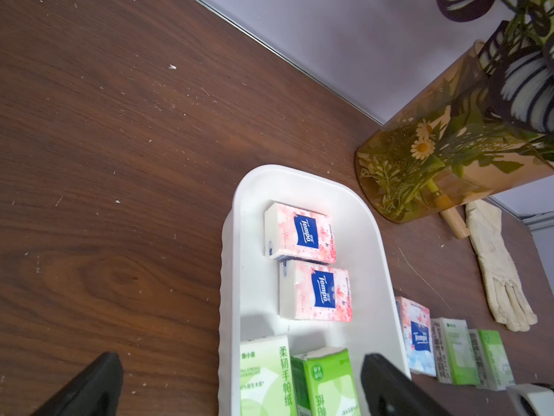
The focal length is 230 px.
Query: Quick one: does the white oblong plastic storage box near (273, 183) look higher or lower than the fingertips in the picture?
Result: higher
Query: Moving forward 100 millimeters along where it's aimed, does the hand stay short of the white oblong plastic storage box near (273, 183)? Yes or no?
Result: yes
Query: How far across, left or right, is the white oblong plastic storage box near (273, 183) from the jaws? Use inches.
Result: right 1.0 inches
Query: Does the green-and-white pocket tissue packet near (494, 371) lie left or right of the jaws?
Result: right
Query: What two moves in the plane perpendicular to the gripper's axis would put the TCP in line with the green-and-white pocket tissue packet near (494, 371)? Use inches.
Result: right 13.4 inches / down 8.7 inches
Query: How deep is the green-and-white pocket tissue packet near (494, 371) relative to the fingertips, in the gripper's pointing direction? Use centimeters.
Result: ~13.7 centimeters
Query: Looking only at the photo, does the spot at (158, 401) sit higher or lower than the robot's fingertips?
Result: lower
